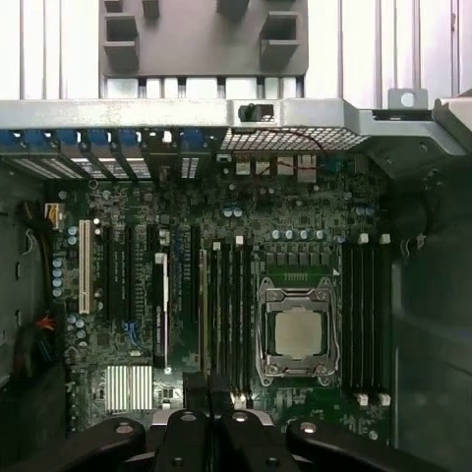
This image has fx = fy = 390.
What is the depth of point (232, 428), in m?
0.11
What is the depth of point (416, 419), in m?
0.33
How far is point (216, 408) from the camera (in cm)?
12.9
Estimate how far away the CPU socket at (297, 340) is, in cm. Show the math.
Physical size ≈ 8.3 cm
Edges: (297, 288), (297, 377)
Size in pixels = 377 - 288 = 89 px
Depth = focal length * physical size / size in pixels = 390 * 8.3 / 89 = 36.4 cm
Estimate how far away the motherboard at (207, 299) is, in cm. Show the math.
Physical size ≈ 31.2 cm
Edges: (55, 301), (385, 298)
Size in pixels = sqrt((385 - 55)^2 + (301 - 298)^2) = 330 px
Depth = focal length * physical size / size in pixels = 390 * 31.2 / 330 = 36.9 cm
